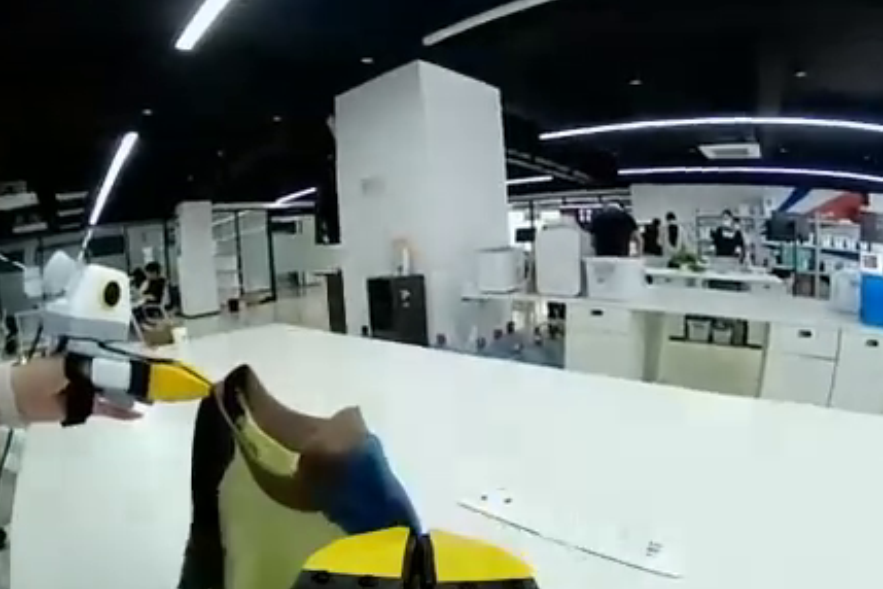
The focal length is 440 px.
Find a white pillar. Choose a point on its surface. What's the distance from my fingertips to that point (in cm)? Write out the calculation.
Where the fingertips would meet: at (448, 504), depth ≈ 12.8 cm
White pillar: at (420, 211), depth ≈ 292.0 cm
Ahead = object depth − fingertip depth = 292.0 − 12.8 = 279.2 cm
Right of the fingertips ≈ 5.0 cm
Down from the fingertips ≈ -85.3 cm
Distance = √(ahead² + right² + down²) = √(279.2² + 5.0² + (-85.3)²) = 292.0 cm
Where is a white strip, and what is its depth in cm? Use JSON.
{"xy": [575, 534], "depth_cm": 43.1}
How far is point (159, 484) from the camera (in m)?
0.557
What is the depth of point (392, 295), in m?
2.860
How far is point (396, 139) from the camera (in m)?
2.973
